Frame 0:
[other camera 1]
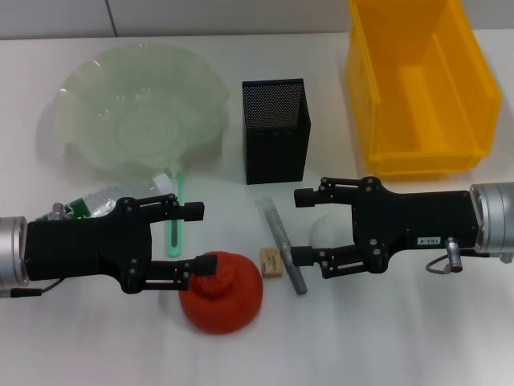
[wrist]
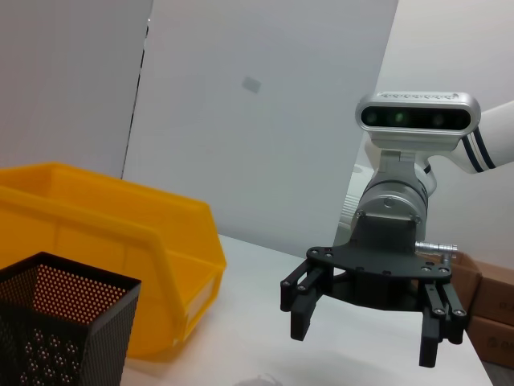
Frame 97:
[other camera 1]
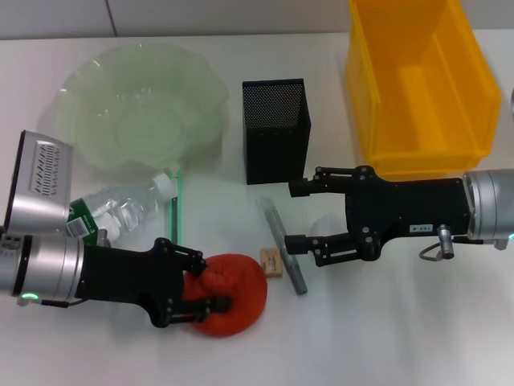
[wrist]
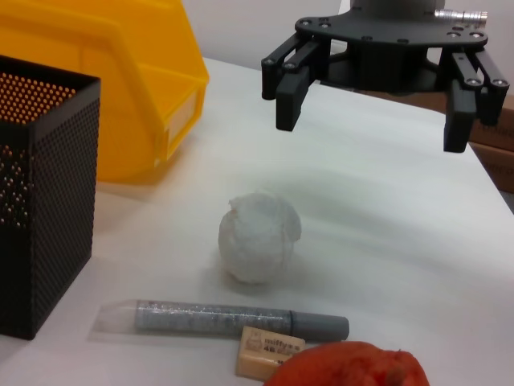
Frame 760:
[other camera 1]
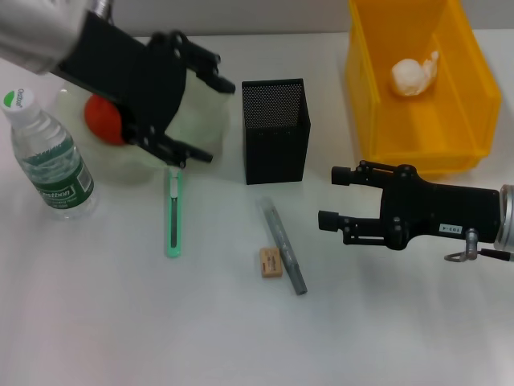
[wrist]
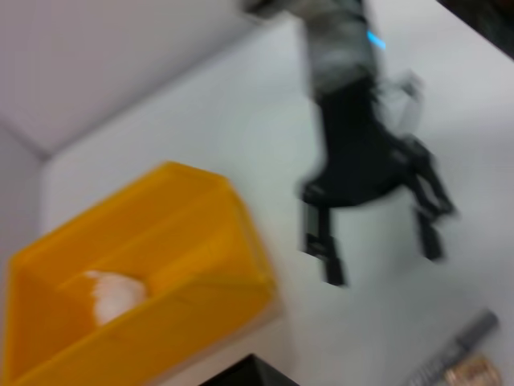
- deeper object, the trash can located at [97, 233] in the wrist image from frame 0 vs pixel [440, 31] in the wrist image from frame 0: pixel [440, 31] in the wrist image from frame 0
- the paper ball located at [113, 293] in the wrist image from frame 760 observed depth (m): 0.50
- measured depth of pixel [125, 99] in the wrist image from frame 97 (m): 0.33
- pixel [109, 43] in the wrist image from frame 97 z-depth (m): 0.31
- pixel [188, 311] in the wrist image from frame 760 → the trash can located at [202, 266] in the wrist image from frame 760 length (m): 0.12
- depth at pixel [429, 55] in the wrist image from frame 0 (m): 2.11
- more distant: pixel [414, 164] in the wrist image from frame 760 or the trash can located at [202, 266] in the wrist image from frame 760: trash can located at [202, 266] in the wrist image from frame 760
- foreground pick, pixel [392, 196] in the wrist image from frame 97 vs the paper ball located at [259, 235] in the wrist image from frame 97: paper ball located at [259, 235] in the wrist image from frame 97
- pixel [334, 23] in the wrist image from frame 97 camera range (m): 0.27
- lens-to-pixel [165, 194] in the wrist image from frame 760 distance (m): 0.48
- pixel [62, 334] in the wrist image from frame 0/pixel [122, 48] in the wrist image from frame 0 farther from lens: pixel [122, 48] in the wrist image from frame 0
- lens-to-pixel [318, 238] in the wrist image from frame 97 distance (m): 0.36
